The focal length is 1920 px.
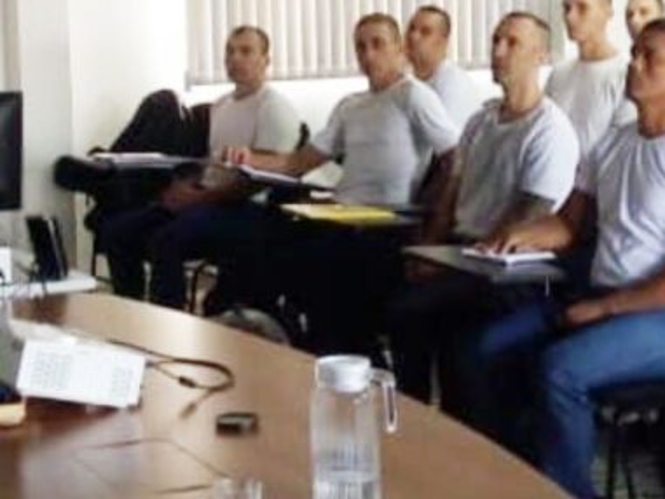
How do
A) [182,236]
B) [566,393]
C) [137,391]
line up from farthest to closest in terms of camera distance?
[182,236], [566,393], [137,391]

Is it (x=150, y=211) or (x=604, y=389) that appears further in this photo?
(x=150, y=211)

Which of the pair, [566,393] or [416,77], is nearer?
[566,393]

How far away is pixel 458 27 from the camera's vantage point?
9.51m

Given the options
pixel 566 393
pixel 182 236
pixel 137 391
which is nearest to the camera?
pixel 137 391

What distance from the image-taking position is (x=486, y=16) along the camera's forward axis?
9.55 m

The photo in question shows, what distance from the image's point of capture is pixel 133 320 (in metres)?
4.14

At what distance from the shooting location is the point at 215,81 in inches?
355

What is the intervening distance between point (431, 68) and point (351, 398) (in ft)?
16.8

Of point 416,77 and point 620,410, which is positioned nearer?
point 620,410

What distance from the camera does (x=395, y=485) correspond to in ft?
8.92

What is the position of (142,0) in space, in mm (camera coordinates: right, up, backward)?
(-877, 1147, -8853)

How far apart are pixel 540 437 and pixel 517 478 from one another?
1970 millimetres

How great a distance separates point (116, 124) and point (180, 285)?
1.67 meters

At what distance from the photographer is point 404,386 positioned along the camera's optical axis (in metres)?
5.91

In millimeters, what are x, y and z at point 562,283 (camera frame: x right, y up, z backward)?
(621, -92, -5167)

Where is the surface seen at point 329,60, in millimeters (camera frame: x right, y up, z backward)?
(-17, 913, -9239)

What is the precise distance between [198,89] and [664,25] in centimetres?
434

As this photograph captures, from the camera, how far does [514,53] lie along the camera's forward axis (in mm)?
5886

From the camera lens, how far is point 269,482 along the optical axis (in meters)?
2.80

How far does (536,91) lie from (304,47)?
133 inches

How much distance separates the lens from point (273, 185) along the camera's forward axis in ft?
23.9

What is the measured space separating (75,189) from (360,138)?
5.94ft
